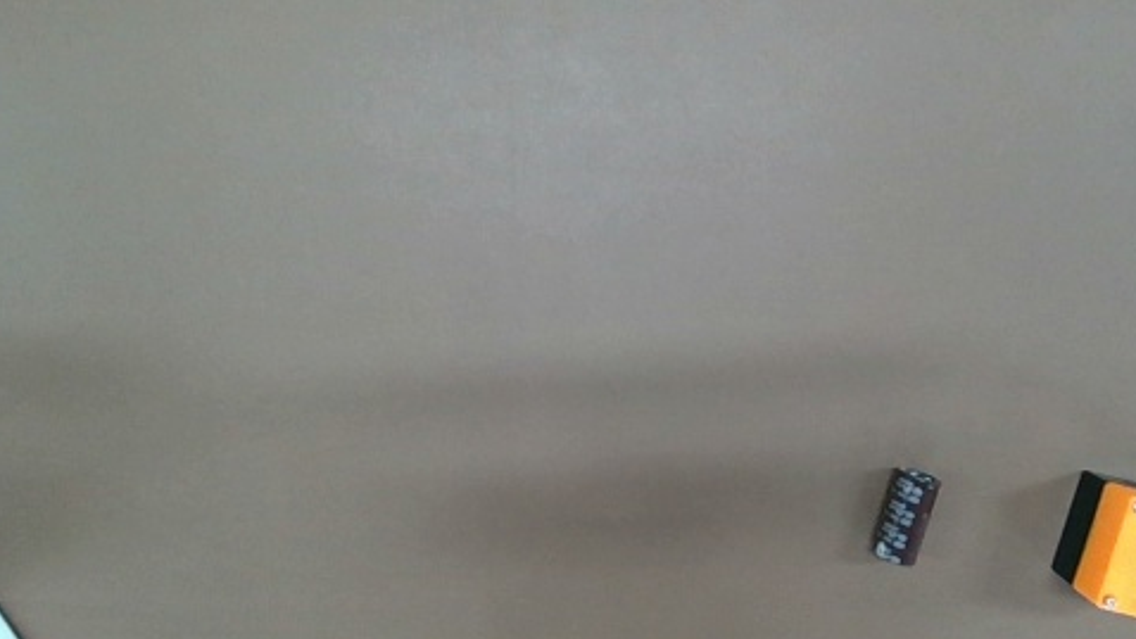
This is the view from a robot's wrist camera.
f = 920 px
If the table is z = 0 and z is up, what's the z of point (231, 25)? Its height is 0.0 inches.
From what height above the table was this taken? The camera is at 24.4 inches.
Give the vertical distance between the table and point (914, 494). It's 1.0 inches up.
